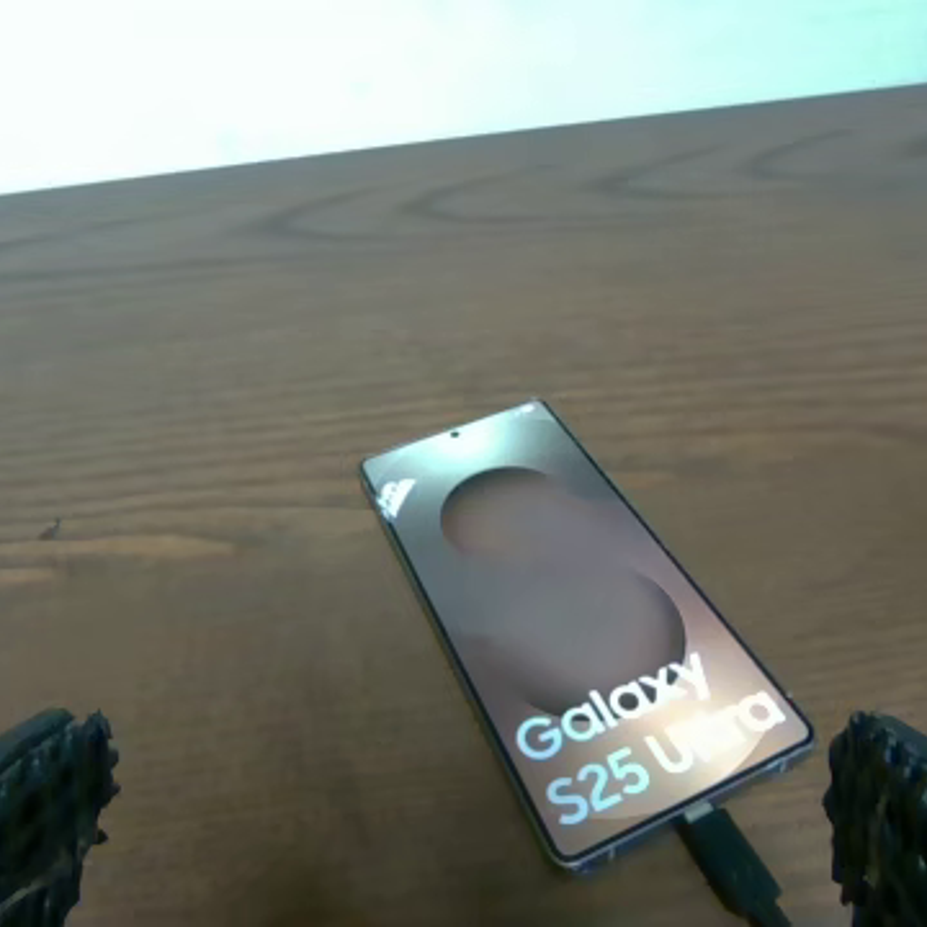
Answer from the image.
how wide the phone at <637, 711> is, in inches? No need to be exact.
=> 3 inches
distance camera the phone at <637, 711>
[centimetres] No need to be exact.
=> 23 centimetres
